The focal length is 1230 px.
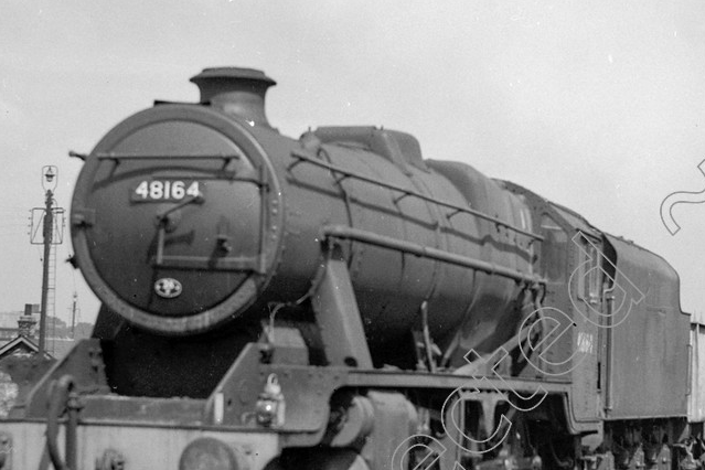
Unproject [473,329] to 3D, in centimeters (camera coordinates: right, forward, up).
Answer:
(117, 1172, -91)

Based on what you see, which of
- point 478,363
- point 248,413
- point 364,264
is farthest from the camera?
point 478,363

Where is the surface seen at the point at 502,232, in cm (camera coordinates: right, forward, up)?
(151, 1228, 3)

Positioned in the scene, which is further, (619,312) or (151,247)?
(619,312)

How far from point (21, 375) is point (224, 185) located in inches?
86.2

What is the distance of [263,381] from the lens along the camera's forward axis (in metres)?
7.92

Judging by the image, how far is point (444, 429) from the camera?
10.2m

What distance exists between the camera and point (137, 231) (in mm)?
8616

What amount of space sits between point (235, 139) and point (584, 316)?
608cm

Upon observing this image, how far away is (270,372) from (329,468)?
39.4 inches

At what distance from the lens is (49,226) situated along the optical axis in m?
35.9

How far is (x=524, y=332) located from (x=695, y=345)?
7198 millimetres

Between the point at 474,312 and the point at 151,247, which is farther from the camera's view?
the point at 474,312

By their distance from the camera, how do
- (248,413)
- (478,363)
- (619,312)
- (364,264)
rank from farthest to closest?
(619,312) → (478,363) → (364,264) → (248,413)

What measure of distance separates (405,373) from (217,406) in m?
2.02

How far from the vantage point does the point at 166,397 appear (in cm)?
899

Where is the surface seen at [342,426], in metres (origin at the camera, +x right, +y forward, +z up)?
(-0.07, 8.42, -1.32)

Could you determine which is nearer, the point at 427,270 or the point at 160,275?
the point at 160,275

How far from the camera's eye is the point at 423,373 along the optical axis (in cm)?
968

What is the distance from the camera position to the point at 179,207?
844 centimetres

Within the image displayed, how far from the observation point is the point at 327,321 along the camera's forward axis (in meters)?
8.85

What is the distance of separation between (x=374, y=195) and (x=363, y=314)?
941 mm

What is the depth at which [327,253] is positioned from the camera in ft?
28.9
